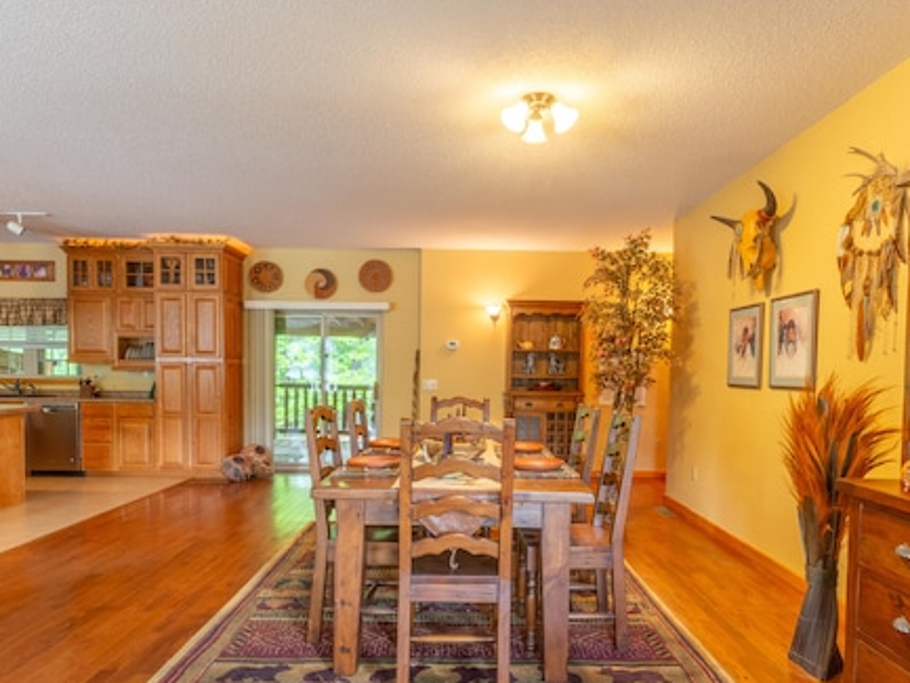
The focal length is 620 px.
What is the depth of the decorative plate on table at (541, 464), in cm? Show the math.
Endpoints: (513, 463), (562, 463)
Actual size ≈ 23.2 cm
Size in pixels = 562 - 513 = 49 px
Distance = focal length · actual size / size in pixels = 620 · 23.2 / 49 = 293.6 cm
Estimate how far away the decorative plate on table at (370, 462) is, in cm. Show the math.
Endpoints: (346, 461), (399, 461)
Actual size ≈ 24.5 cm
Size in pixels = 399 - 346 = 53 px
Distance = focal length · actual size / size in pixels = 620 · 24.5 / 53 = 286.6 cm
